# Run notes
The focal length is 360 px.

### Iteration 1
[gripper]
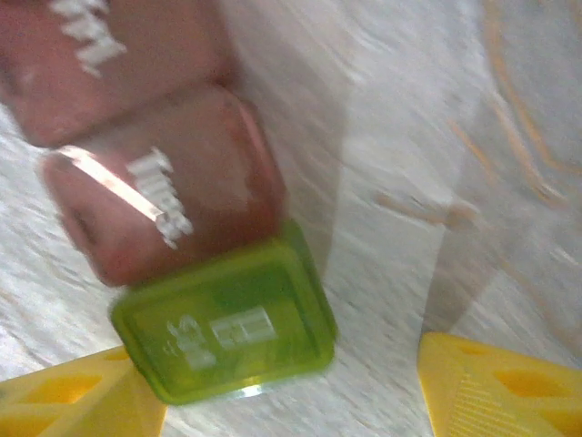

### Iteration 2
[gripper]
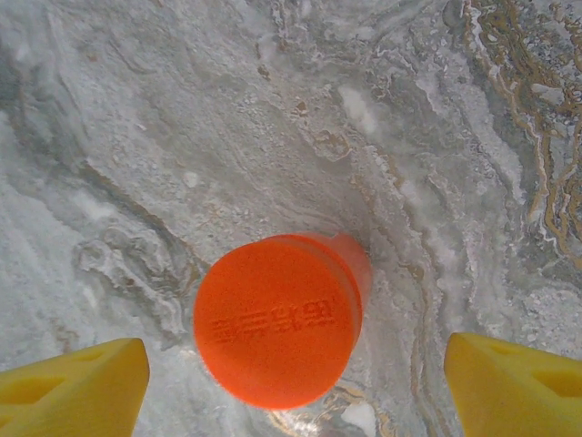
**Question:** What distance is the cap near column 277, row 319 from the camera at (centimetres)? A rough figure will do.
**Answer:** 10

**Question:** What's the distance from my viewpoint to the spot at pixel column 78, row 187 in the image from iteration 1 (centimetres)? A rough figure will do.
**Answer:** 6

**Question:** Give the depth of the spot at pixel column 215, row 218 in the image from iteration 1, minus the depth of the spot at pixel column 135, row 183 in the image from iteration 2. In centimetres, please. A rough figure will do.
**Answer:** -18

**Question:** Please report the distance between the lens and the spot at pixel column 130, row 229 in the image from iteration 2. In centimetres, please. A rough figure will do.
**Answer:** 25

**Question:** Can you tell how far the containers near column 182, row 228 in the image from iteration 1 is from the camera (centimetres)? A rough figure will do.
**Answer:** 6

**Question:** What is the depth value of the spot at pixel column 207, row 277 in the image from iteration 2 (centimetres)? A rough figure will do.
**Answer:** 11

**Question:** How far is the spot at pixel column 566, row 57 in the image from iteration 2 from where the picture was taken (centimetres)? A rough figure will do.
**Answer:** 18

